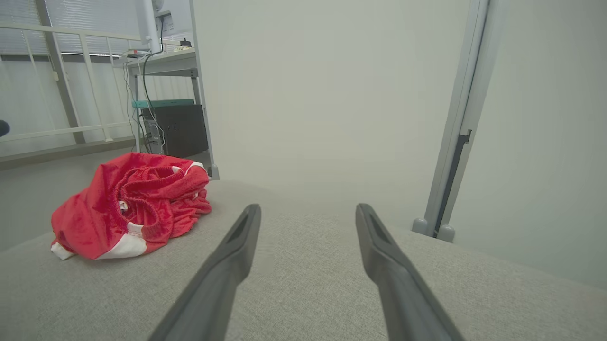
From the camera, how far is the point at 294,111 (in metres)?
0.826

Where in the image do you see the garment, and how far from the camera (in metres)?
(133, 203), 0.343 metres

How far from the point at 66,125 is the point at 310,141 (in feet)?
9.208

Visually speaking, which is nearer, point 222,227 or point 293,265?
point 293,265

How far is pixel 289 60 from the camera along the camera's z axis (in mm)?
775

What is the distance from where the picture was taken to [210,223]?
1.276ft

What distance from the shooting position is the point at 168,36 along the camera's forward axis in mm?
1421

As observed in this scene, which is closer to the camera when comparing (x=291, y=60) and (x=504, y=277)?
(x=504, y=277)

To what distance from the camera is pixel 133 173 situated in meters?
0.378

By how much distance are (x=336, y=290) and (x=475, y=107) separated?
1.832 ft

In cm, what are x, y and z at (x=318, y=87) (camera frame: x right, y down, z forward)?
(4.8, -32.7, 74.7)

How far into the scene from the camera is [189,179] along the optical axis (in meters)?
0.379

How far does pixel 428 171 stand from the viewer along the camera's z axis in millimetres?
645

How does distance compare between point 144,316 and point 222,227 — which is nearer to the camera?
point 144,316

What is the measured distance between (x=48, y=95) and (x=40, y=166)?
67.1 centimetres

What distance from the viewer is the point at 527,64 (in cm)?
46.7

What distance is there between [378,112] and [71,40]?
296.4cm

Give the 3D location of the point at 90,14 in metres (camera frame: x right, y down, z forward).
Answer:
(-2.093, -1.724, 2.156)
